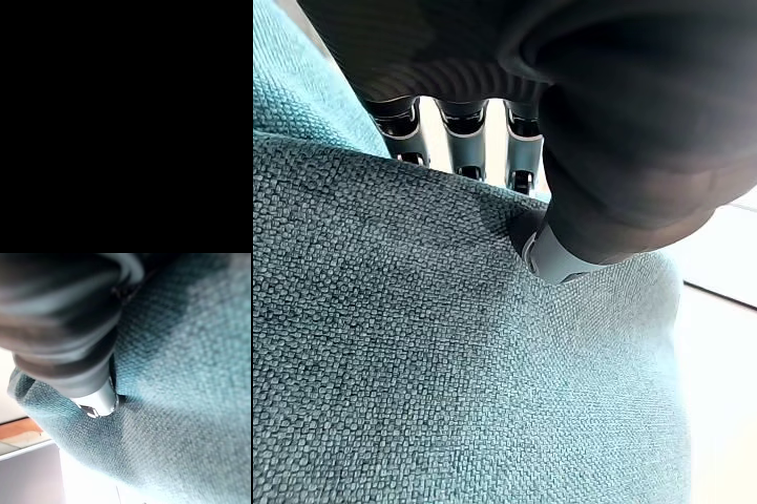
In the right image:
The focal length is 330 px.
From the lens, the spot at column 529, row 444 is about 107 millimeters away.
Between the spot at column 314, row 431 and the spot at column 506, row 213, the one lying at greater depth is the spot at column 506, row 213.
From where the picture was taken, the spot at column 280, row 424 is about 75 millimeters away.
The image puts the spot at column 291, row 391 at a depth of 77 millimeters.
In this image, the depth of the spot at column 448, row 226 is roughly 103 millimeters.
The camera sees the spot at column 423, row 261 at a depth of 98 millimeters.
